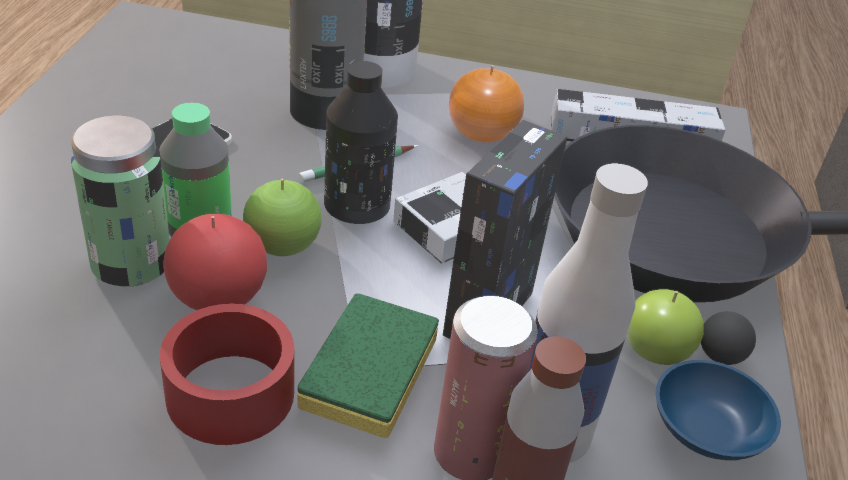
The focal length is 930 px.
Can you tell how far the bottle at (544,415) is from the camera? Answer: about 55.1 centimeters
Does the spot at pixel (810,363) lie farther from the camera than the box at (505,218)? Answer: yes
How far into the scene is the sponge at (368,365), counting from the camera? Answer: about 68.6 centimeters
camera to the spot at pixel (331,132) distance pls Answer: about 80.4 centimeters
